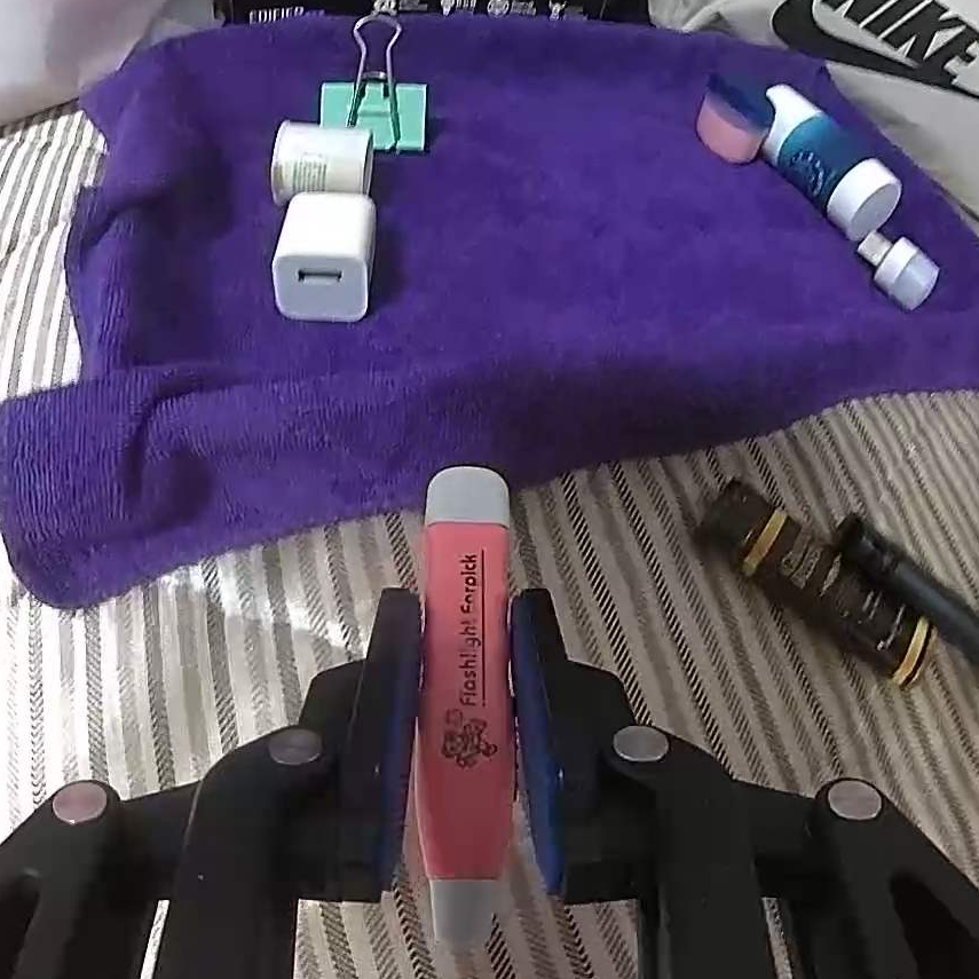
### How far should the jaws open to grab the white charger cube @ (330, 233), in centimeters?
Best guess: 2.7 cm.

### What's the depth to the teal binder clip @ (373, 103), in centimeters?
24.7 cm.

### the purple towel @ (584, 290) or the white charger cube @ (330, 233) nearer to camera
Going with the white charger cube.

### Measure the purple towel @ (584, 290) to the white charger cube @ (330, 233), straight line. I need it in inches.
3.3 in or so.

